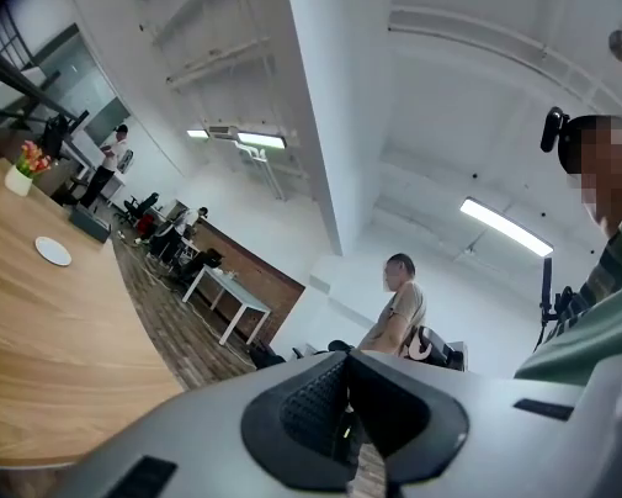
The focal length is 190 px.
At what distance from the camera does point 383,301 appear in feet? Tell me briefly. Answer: Estimated at 9.1 feet.
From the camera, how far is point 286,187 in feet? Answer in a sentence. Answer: It's 14.6 feet away.
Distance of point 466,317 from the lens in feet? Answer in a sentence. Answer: Point 466,317 sits about 7.3 feet away.
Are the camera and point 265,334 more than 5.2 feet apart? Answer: Yep.
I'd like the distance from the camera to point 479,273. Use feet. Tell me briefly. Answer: Close to 8.0 feet.
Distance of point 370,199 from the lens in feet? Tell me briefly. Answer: 9.4 feet from the camera.
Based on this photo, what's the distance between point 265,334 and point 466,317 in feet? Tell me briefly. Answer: About 11.2 feet apart.
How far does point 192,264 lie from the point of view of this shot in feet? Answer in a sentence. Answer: Its depth is about 10.1 feet.
